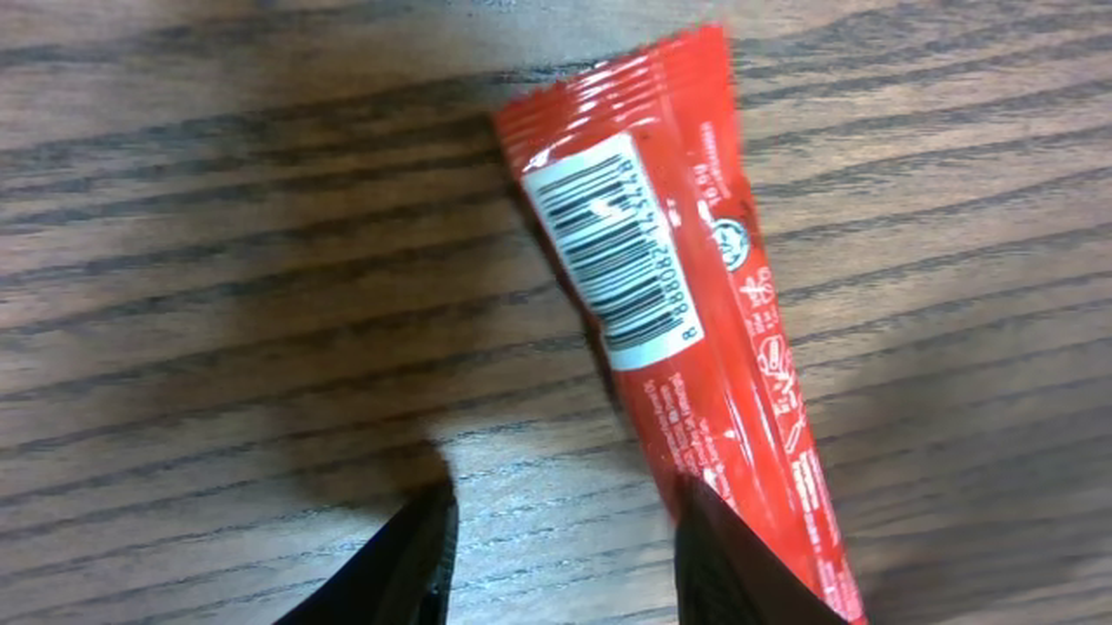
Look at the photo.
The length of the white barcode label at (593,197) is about 1.3 in.
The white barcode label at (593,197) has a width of 0.6 in.
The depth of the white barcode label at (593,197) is 3.1 in.
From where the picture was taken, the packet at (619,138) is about 3.1 in away.
